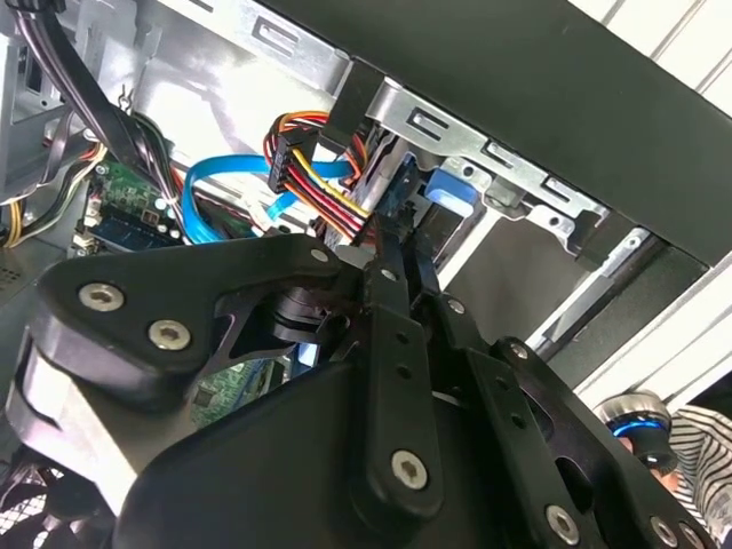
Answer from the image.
[request] Can you tell if pixel (x=726, y=358) is closer to the camera than the disk seen at (x=452, y=208)? Answer yes or no.
[reply] no
[request] Ranking pixel (x=516, y=293) and pixel (x=579, y=413) by distance from the camera, which comes out farther?
[reply] pixel (x=516, y=293)
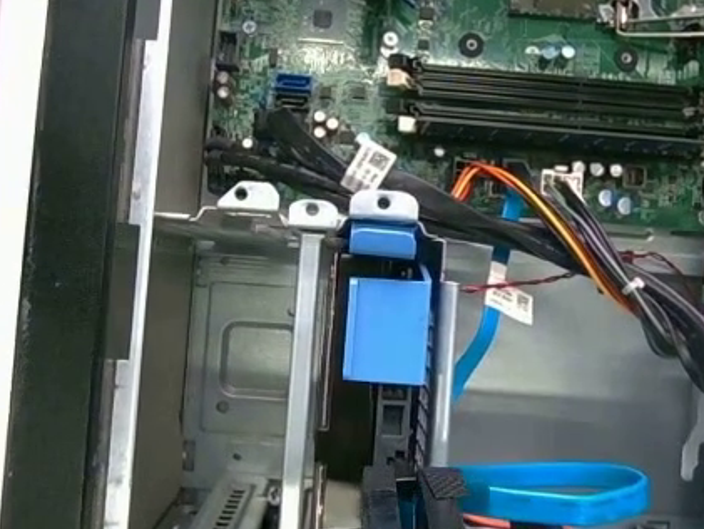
[request] Can you tell if pixel (x=617, y=181) is closer to the camera than the disk seen at (x=383, y=354)? Answer yes or no.
[reply] no
[request] Ranking pixel (x=246, y=223) and pixel (x=286, y=270) by distance from the camera, which comes out farther?
[reply] pixel (x=286, y=270)
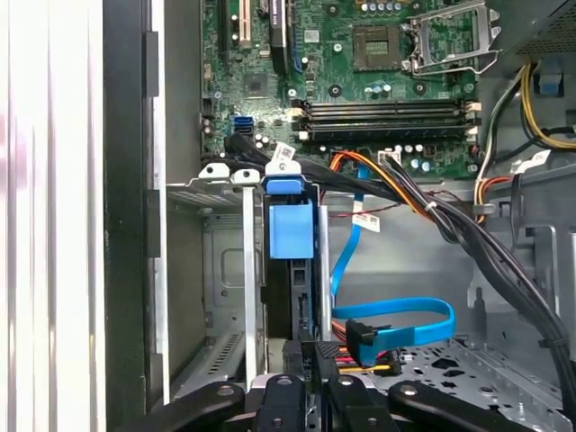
[request] Can you tell if the motherboard seen at (x=378, y=81) is closer to the camera than the disk seen at (x=290, y=297)? Answer yes or no.
[reply] no
[request] Ranking pixel (x=239, y=168) and pixel (x=251, y=35) by distance from the camera, which comes out farther?
[reply] pixel (x=251, y=35)
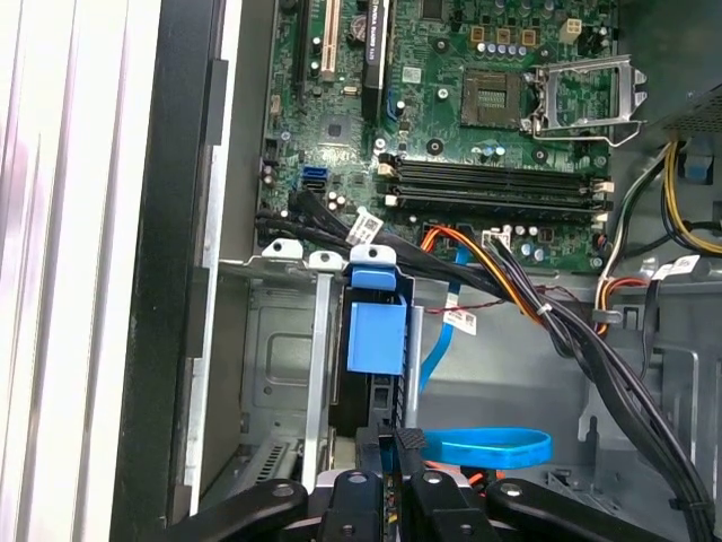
[request] Can you tell if pixel (x=366, y=119) is closer to the camera than pixel (x=364, y=260)? Answer yes or no.
[reply] no
[request] Ranking pixel (x=560, y=347) and pixel (x=524, y=246) by distance from the camera, which comes out farther?
[reply] pixel (x=524, y=246)
